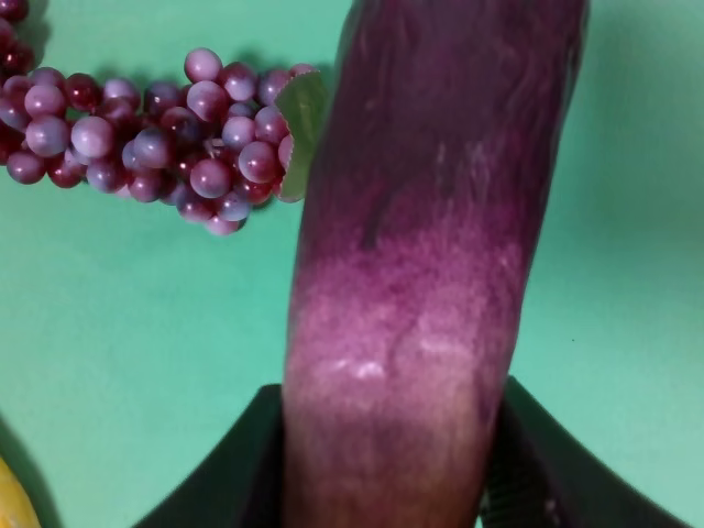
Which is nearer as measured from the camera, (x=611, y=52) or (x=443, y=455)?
(x=443, y=455)

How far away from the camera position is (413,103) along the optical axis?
3.51 inches

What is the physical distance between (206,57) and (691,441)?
28.9cm

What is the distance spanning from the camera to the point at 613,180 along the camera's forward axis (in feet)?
1.080

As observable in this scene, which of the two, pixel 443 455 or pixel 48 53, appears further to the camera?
pixel 48 53

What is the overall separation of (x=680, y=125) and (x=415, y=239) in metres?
0.289

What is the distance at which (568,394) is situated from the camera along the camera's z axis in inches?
12.51

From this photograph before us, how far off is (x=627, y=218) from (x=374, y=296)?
271mm

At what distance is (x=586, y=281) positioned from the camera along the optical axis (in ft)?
1.064

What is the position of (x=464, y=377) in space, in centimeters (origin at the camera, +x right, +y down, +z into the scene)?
(1.5, 1.6, 9.0)

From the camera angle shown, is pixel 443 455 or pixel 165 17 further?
pixel 165 17

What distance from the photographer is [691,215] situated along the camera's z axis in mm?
320

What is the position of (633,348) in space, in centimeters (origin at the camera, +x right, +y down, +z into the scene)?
(13.2, 4.1, 31.6)

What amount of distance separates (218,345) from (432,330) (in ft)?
0.913

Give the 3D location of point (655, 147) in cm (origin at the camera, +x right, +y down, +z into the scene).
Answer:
(14.7, -5.5, 32.8)

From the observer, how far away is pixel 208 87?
1.051 ft

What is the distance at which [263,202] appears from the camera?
0.361 m

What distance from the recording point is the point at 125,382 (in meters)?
0.358

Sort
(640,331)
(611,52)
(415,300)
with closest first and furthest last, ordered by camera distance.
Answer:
(415,300) → (640,331) → (611,52)

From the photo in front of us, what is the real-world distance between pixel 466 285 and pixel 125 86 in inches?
11.56

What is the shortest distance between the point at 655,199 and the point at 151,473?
28.6cm

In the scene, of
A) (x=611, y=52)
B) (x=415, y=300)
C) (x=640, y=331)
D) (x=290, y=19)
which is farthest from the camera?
(x=290, y=19)

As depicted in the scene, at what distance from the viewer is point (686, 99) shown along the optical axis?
1.078 ft
